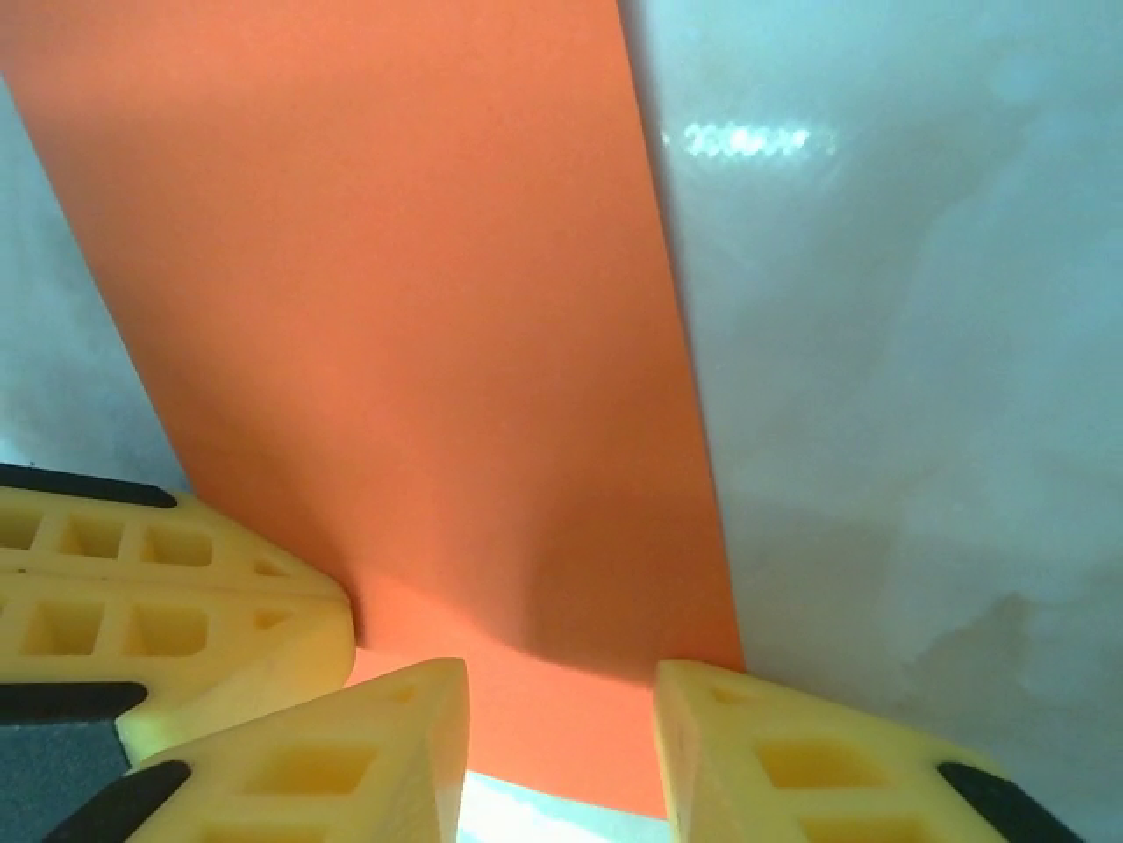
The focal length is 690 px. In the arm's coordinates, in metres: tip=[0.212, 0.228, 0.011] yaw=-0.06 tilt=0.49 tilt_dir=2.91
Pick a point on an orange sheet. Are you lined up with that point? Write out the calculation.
Orange sheet: pixel (364, 223)
Spot straight below the gripper: (577, 675)
Error right in the picture ≈ -0.028 m
Error up in the picture ≈ 0.059 m
Picture right, in the arm's axes = (cos(yaw), sin(yaw)) = (cos(-0.06), sin(-0.06)) = (0.998, -0.060)
Picture up, in the arm's axes = (-sin(yaw), cos(yaw)) = (0.060, 0.998)
Move = error right * picture right + error up * picture up = -0.028 * (0.998, -0.060) + 0.059 * (0.060, 0.998) = (-0.024, 0.061) m
Target = tip + move = (0.212, 0.228) + (-0.024, 0.061) = (0.188, 0.289) m
Length of the move = sqrt((-0.024)^2 + 0.061^2) = 0.066 m
Lined up (within 0.02 m)? 0.066 >= 0.02, so no
